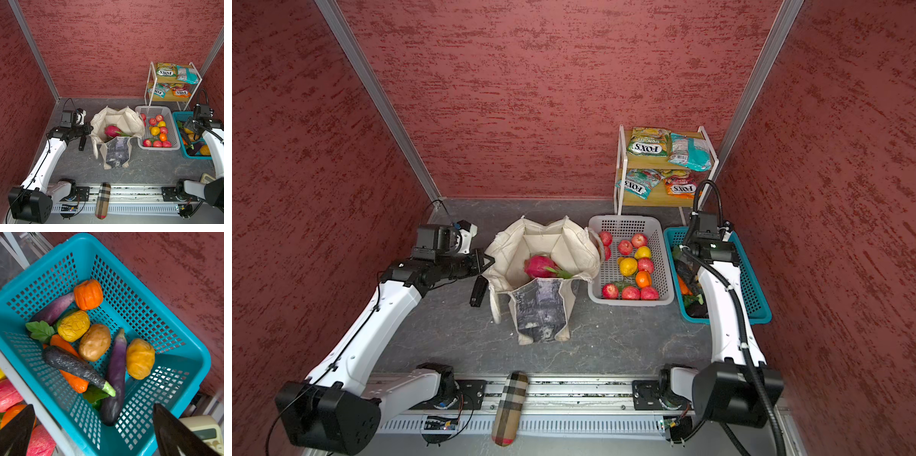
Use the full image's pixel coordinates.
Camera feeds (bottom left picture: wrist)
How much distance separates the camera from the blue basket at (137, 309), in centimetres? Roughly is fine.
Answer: about 29 centimetres
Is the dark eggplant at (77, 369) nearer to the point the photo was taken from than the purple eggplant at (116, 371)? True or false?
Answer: true
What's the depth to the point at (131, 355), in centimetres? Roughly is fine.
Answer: about 29 centimetres
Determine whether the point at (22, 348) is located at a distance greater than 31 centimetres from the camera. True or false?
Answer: false
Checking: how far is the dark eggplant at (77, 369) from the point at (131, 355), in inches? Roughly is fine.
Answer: about 5 inches
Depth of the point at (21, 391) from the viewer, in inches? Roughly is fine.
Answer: about 7 inches
